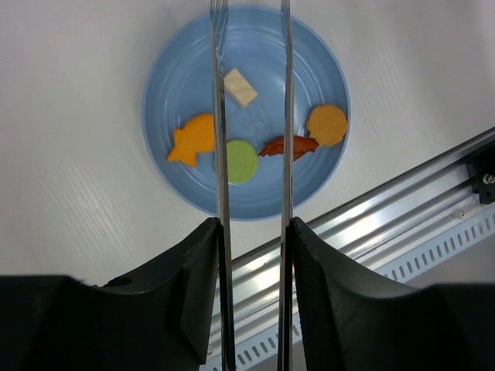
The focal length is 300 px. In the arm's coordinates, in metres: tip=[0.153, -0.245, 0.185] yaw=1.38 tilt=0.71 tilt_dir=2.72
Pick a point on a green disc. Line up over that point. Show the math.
Green disc: pixel (241, 154)
Where the gripper would land: (224, 176)
Offset right in the picture ~ 0.017 m
Offset up in the picture ~ 0.022 m
Picture right, in the arm's axes = (cos(yaw), sin(yaw)) = (cos(1.38), sin(1.38)) = (0.190, 0.982)
Picture up, in the arm's axes = (-sin(yaw), cos(yaw)) = (-0.982, 0.190)
Move = offset right * picture right + offset up * picture up = 0.017 * (0.190, 0.982) + 0.022 * (-0.982, 0.190) = (-0.018, 0.021) m
Target = tip + move = (0.153, -0.245) + (-0.018, 0.021) = (0.135, -0.224) m
Distance to move = sqrt((-0.018)**2 + 0.021**2) = 0.028 m
Lined up already (within 0.02 m)? 0.028 >= 0.02, so no
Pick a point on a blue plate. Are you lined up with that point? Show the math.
Blue plate: pixel (178, 92)
Where the gripper would land: (224, 176)
Offset right in the picture ~ -0.042 m
Offset up in the picture ~ 0.081 m
Picture right, in the arm's axes = (cos(yaw), sin(yaw)) = (cos(1.38), sin(1.38)) = (0.190, 0.982)
Picture up, in the arm's axes = (-sin(yaw), cos(yaw)) = (-0.982, 0.190)
Move = offset right * picture right + offset up * picture up = -0.042 * (0.190, 0.982) + 0.081 * (-0.982, 0.190) = (-0.088, -0.026) m
Target = tip + move = (0.153, -0.245) + (-0.088, -0.026) = (0.065, -0.271) m
Distance to move = sqrt((-0.088)**2 + (-0.026)**2) = 0.092 m
Lined up (within 0.02 m)? 0.092 >= 0.02, so no
